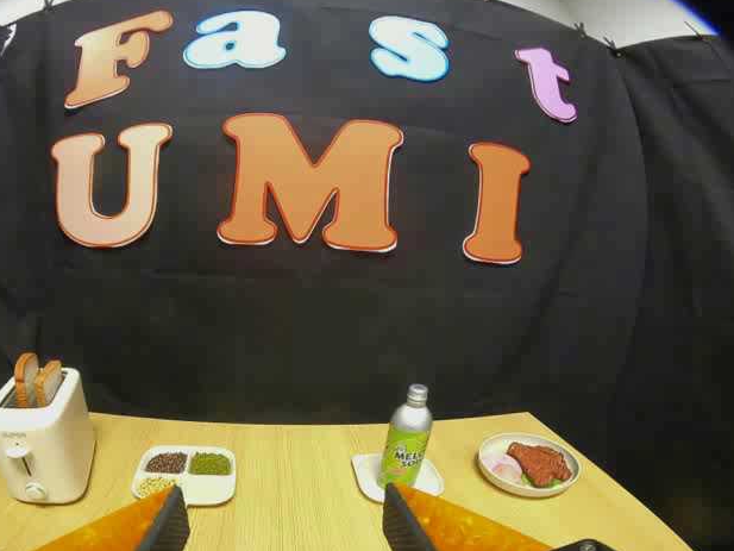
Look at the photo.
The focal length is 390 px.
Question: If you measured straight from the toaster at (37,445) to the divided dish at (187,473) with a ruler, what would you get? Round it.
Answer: That's roughly 9 inches.

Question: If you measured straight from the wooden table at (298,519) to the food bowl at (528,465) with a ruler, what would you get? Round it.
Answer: That's roughly 16 inches.

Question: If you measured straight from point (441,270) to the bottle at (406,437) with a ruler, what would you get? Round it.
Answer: That's roughly 17 inches.

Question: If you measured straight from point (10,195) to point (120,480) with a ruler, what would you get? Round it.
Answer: That's roughly 31 inches.

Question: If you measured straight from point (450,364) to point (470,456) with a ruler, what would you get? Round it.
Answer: That's roughly 11 inches.

